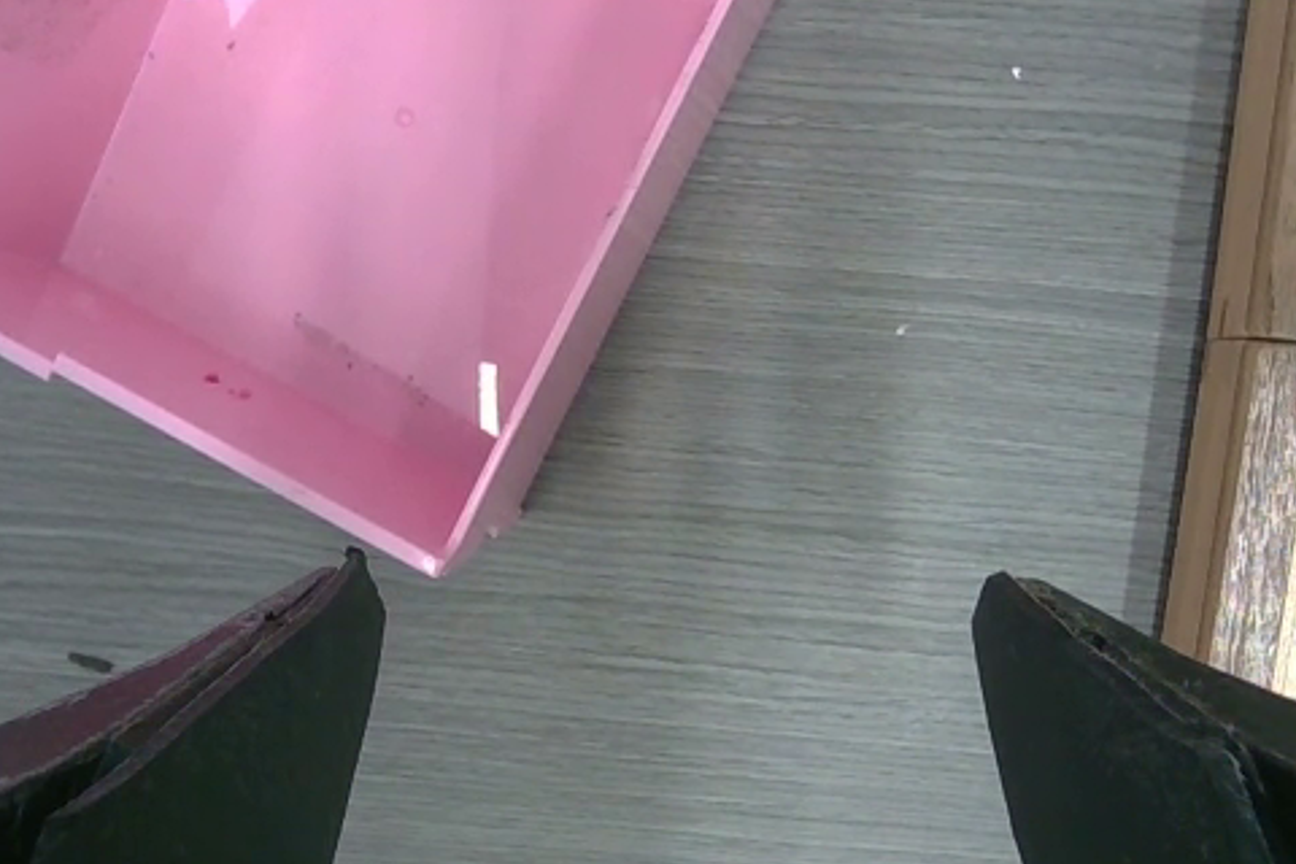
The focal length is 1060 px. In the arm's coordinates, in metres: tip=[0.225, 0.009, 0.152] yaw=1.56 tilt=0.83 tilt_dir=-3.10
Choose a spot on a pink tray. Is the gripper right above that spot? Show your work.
Pink tray: pixel (292, 125)
Spot straight below the gripper: (716, 509)
Error right in the picture ≈ -0.112 m
Error up in the picture ≈ 0.102 m
Picture right, in the arm's axes = (cos(yaw), sin(yaw)) = (cos(1.56), sin(1.56)) = (0.011, 1.000)
Picture up, in the arm's axes = (-sin(yaw), cos(yaw)) = (-1.000, 0.011)
Move = error right · picture right + error up · picture up = -0.112 · (0.011, 1.000) + 0.102 · (-1.000, 0.011) = (-0.103, -0.111) m
Target = tip + move = (0.225, 0.009) + (-0.103, -0.111) = (0.122, -0.102) m
Length of the move = √((-0.103)² + (-0.111)²) = 0.151 m
Lined up (within 0.02 m)? 0.151 ≥ 0.02, so no
